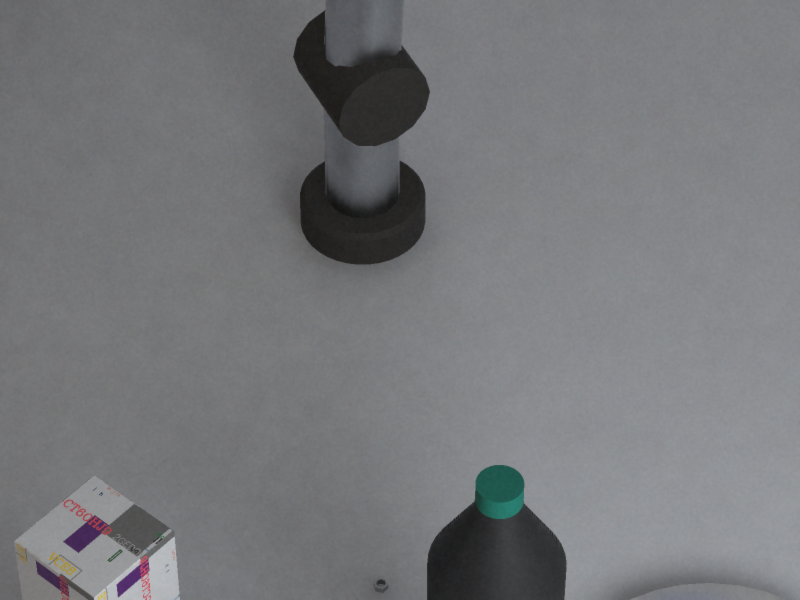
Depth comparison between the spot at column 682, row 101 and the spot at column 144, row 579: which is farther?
spot at column 682, row 101
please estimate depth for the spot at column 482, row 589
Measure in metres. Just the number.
1.92
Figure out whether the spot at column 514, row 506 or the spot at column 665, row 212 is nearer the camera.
spot at column 514, row 506
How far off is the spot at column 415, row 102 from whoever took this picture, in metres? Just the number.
2.35
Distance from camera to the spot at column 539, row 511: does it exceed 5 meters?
no
